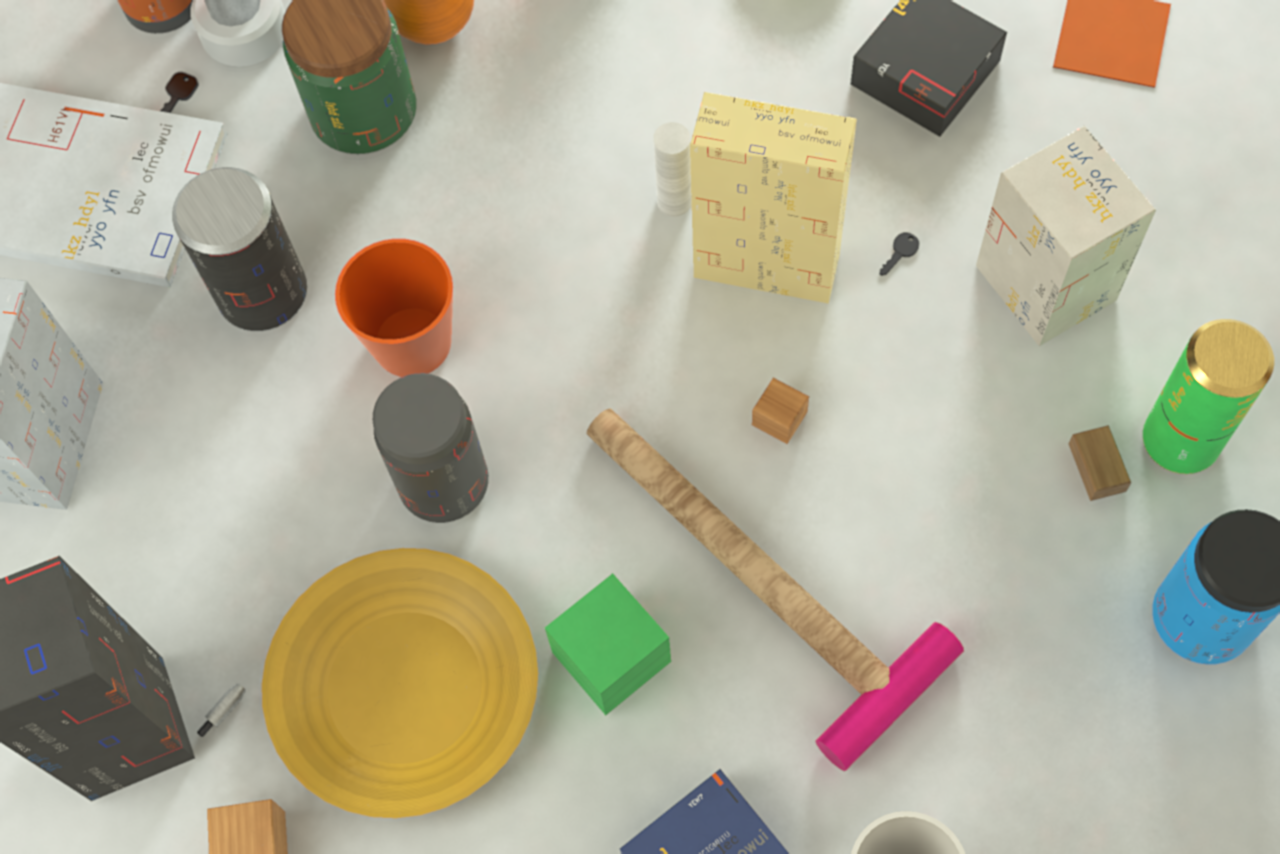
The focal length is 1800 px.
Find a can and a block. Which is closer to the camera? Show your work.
Can: at (1207, 395), depth ≈ 110.3 cm
Block: at (780, 410), depth ≈ 121.4 cm
Compare the depths: 110.3 < 121.4
Closer to the camera: can
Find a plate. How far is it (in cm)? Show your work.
Pixel: (399, 683)
Edge pixels: (300, 782), (498, 583)
Span in the image = √((498 − 300)² + (782 − 583)²) = 281 px
Real span ≈ 17.7 cm
Distance from the camera = focal length × real span ÷ span in the image = 1800 × 17.7 ÷ 281 = 113.4 cm
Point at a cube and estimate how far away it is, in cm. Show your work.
Pixel: (609, 644)
Edge pixels: (575, 603), (643, 684)
Span in the image = √((643 − 575)² + (684 − 603)²) = 106 px
Real span ≈ 7.0 cm
Distance from the camera = focal length × real span ÷ span in the image = 1800 × 7.0 ÷ 106 = 118.9 cm
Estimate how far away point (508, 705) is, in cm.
115.5
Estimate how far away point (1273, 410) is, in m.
1.230
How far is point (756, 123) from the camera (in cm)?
113.0
